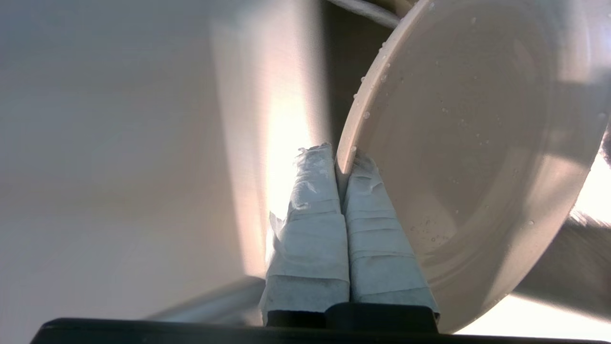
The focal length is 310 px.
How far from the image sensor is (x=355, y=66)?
48.2 cm

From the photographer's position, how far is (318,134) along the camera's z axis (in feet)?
1.400

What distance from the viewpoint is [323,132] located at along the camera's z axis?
42.9cm

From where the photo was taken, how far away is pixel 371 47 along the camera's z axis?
50.7 cm
